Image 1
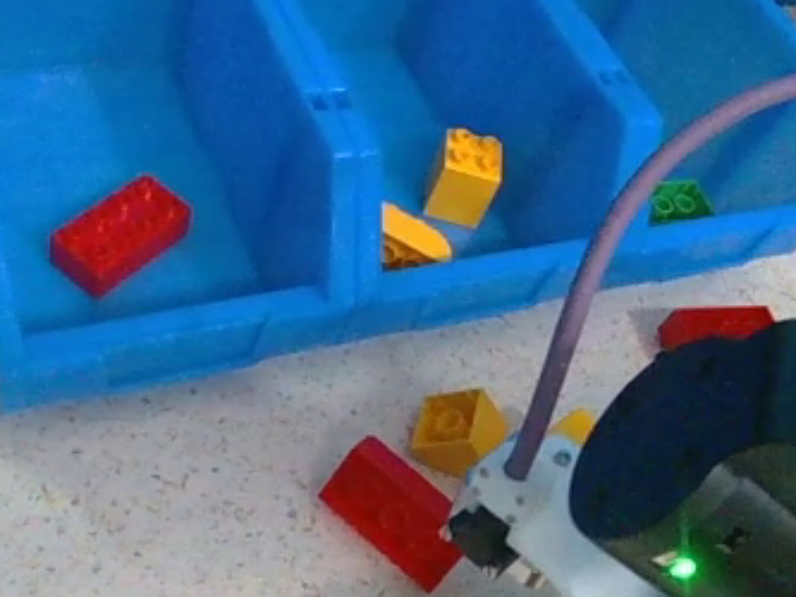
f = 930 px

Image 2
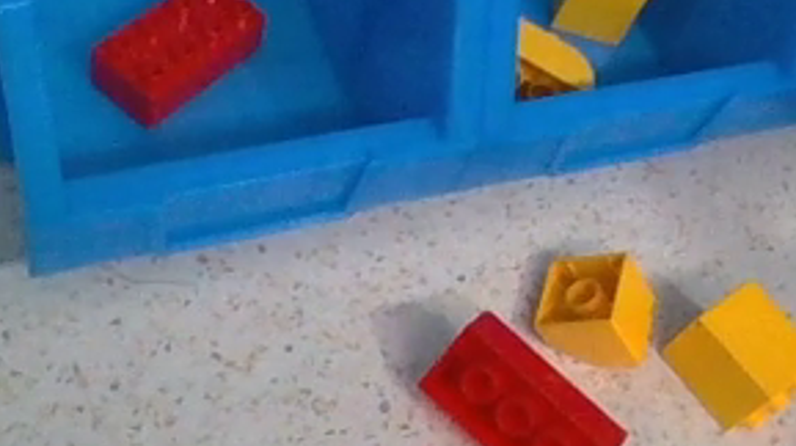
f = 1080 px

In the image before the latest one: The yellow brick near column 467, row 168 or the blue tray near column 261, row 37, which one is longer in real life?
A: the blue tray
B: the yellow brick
A: the blue tray

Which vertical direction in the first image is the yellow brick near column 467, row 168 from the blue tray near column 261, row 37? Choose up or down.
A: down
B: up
A: down

